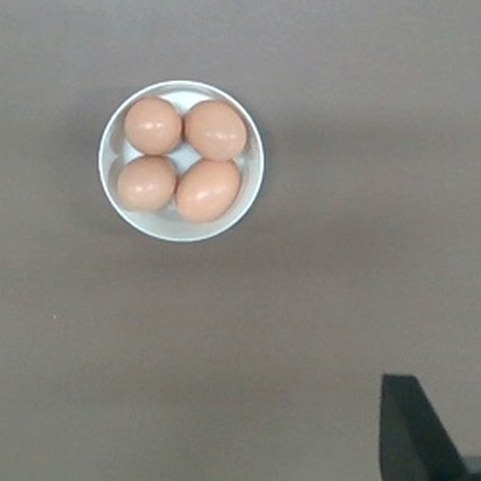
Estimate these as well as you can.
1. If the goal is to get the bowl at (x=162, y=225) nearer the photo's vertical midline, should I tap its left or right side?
left
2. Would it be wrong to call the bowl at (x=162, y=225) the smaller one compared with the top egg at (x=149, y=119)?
yes
